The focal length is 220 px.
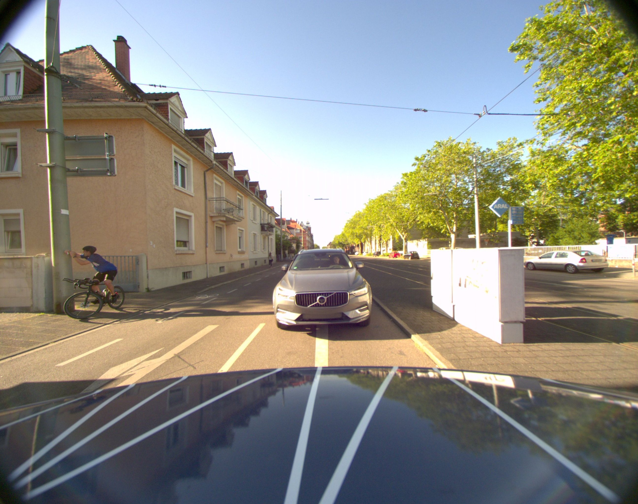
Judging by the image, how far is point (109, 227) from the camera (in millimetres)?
9206

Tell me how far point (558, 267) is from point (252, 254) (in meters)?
24.2

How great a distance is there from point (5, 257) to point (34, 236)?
139 cm

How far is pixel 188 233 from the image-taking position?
12496 millimetres

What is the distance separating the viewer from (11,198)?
363 inches

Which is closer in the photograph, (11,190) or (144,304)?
(144,304)

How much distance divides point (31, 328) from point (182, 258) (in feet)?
21.8

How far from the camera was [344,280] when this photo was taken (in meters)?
4.62

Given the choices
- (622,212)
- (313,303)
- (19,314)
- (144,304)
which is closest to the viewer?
(313,303)

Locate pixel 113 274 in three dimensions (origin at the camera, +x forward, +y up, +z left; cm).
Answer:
(643, -58, 594)

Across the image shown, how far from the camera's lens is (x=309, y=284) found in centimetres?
440

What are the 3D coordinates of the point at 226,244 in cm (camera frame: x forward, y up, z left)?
(1697, 75, 713)

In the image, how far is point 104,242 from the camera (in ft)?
30.3

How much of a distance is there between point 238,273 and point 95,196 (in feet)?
32.1

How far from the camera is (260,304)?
764 centimetres

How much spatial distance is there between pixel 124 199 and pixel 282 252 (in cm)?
2976

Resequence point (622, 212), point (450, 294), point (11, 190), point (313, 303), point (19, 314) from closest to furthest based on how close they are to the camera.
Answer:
point (313, 303) → point (450, 294) → point (19, 314) → point (11, 190) → point (622, 212)

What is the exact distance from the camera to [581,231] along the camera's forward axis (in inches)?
804

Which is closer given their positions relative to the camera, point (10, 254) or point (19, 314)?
point (19, 314)

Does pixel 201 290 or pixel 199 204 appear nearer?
pixel 201 290

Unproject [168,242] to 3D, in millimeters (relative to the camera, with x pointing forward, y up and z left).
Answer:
(10639, 585, 7195)

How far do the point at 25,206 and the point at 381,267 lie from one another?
2128 cm

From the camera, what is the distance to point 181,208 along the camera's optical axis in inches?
457
